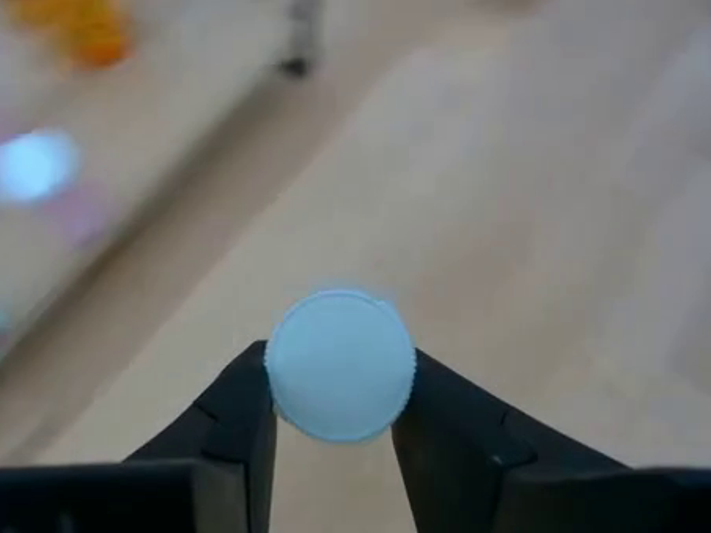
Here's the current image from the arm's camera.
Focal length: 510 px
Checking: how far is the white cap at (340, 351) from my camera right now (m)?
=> 0.088 m
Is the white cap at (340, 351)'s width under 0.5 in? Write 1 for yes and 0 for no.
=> 0
